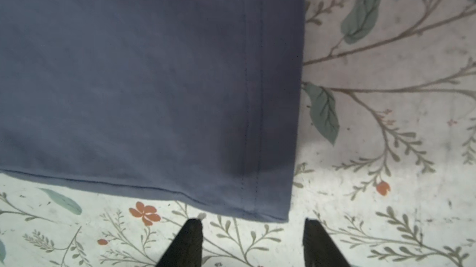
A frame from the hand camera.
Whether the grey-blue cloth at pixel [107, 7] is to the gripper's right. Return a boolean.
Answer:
false
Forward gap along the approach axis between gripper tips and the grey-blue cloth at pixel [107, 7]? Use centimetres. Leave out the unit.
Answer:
3.7
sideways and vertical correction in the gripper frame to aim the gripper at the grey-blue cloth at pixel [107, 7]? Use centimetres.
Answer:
5.8 left, 7.5 up
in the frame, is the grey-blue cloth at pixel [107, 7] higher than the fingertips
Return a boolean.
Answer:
true
